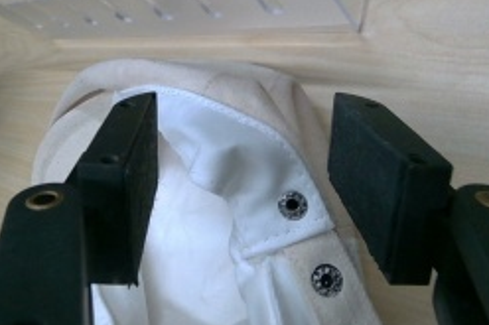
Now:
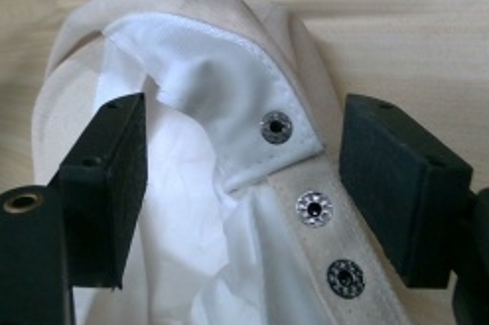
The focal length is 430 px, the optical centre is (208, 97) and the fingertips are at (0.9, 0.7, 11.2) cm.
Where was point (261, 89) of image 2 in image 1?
[280, 171]
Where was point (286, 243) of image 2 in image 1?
[303, 312]
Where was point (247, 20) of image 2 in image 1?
[267, 107]
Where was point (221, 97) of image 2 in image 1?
[244, 175]
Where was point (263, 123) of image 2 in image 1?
[280, 200]
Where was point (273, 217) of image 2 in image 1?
[289, 287]
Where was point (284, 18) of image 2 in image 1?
[289, 89]
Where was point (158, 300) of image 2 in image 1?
out of view
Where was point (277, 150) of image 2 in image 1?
[292, 226]
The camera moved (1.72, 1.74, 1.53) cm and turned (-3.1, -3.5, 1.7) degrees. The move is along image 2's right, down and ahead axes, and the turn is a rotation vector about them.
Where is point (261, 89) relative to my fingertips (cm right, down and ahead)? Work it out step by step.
Match in image 1: (280, 171)
Lens distortion: small
Without the rotation = (280, 171) rotated by (3.1, 3.5, -1.7) degrees = (308, 145)
Shift in y = 145 − 89 = 56 px
Pixels from centre = 145 − 97 = 48 px
Depth = (focal length × move down − pixels from centre × move ahead) ÷ shift = (430 × 1.74 − 48 × 1.53) ÷ 56 = (748.2 − 73.44) ÷ 56 = 674.76 ÷ 56 = 12.0 cm
Right of the camera = (x − centre x) × depth ÷ focal length = (261 − 208) × 12.0 ÷ 430 = 1.5 cm
Down from the camera = (y − centre y) × depth ÷ focal length = (89 − 97) × 12.0 ÷ 430 = -0.2 cm
From the fingertips = (right, down, depth) − fingertips = (1.5, -0.2, 12.0) − (0.9, 0.7, 11.2) = (0.6, -0.9, 0.8) cm
If I closed now, would that point be between the fingertips? maybe
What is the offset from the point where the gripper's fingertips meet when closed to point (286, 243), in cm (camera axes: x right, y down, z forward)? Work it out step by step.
Match in image 1: (303, 312)
Lens distortion: small
Without the rotation = (303, 312) rotated by (3.1, 3.5, -1.7) degrees = (334, 284)
Shift in x = 334 − 286 = 48 px
Pixels from centre = 334 − 208 = 126 px
Depth = (focal length × move right − pixels from centre × move ahead) ÷ shift = (430 × 1.72 − 126 × 1.53) ÷ 48 = (739.6 − 192.78) ÷ 48 = 546.82 ÷ 48 = 11.4 cm
Right of the camera = (x − centre x) × depth ÷ focal length = (286 − 208) × 11.4 ÷ 430 = 2.1 cm
Down from the camera = (y − centre y) × depth ÷ focal length = (243 − 97) × 11.4 ÷ 430 = 3.9 cm
From the fingertips = (right, down, depth) − fingertips = (2.1, 3.9, 11.4) − (0.9, 0.7, 11.2) = (1.2, 3.2, 0.2) cm
If I closed now, would that point be between the fingertips? no
